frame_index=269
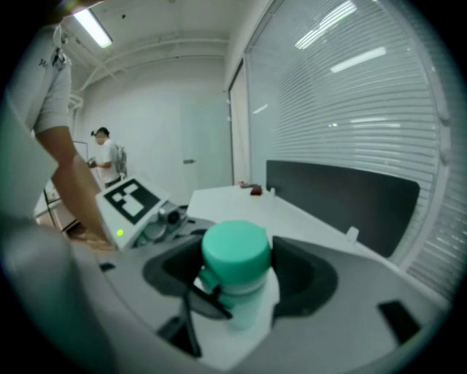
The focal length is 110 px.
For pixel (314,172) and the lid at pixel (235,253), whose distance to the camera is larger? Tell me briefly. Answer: Farther: pixel (314,172)
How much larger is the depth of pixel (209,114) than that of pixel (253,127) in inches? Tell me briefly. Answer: Depth difference is 33.2 inches.
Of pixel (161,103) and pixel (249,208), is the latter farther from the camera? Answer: no
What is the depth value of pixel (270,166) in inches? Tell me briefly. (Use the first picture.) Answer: 29.9 inches.
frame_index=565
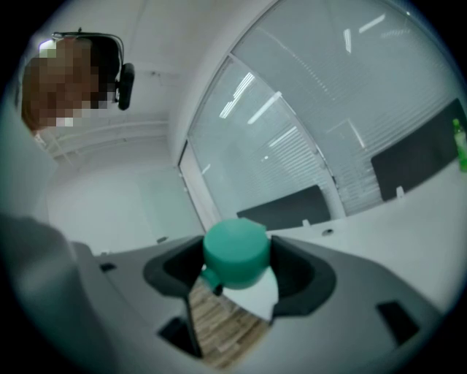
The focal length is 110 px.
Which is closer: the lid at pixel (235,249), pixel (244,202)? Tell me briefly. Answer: Pretty sure it's the lid at pixel (235,249).
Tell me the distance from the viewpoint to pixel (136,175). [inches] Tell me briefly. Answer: The depth is 73.9 inches.
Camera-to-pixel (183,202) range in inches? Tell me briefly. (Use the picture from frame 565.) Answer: Roughly 86.4 inches from the viewpoint.
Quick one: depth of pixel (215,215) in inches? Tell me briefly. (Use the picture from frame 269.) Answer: The depth is 22.0 inches.
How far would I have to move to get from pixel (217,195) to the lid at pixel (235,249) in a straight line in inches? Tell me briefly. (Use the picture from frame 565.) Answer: ~52.6 inches
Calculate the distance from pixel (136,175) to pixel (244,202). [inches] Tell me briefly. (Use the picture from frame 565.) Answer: Straight line: 93.3 inches.
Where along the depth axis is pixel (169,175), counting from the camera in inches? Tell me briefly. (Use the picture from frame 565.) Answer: The camera is 88.6 inches from pixel (169,175).
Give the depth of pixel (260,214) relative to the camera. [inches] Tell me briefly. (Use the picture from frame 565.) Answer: Approximately 35.4 inches.
